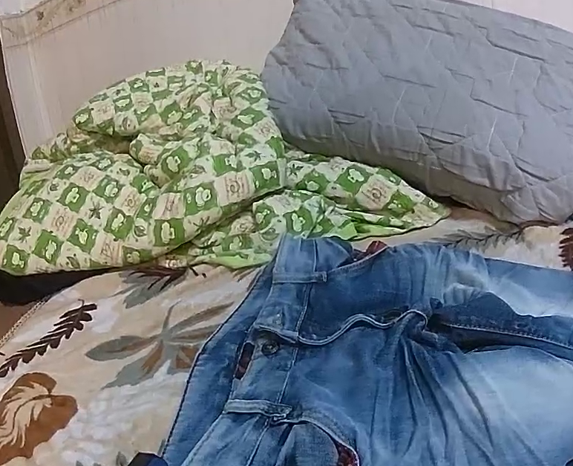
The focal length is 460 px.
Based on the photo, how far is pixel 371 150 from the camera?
25.06 inches

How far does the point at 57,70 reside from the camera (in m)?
1.098

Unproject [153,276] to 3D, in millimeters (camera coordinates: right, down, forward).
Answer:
(-176, 52, 583)

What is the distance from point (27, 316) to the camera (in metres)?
0.567

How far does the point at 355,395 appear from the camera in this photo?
31.6 cm

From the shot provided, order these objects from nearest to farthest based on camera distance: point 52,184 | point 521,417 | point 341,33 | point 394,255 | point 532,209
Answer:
point 521,417 → point 394,255 → point 532,209 → point 52,184 → point 341,33

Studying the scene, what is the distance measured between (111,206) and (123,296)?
0.137 meters

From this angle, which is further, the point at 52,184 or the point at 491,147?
the point at 52,184

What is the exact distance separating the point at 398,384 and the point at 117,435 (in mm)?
233

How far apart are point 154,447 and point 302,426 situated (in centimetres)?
12.5

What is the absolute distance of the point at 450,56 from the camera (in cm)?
62.6

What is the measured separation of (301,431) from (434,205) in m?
0.438

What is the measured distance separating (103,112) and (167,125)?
11.9 cm

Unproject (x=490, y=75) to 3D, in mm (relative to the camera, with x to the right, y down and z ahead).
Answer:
(284, -244, 596)

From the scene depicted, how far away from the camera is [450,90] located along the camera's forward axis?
0.602 metres

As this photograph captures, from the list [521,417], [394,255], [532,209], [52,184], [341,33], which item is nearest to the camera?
[521,417]

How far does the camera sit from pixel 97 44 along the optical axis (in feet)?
3.442

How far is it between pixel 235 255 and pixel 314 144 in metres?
0.219

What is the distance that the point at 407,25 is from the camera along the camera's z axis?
67.4 centimetres

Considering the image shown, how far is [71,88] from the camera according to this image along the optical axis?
1111 millimetres

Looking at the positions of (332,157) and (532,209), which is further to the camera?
(332,157)

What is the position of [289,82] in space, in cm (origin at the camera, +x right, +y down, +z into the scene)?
(-0.3, -24.7, 71.8)

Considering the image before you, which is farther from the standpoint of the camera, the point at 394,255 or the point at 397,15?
the point at 397,15
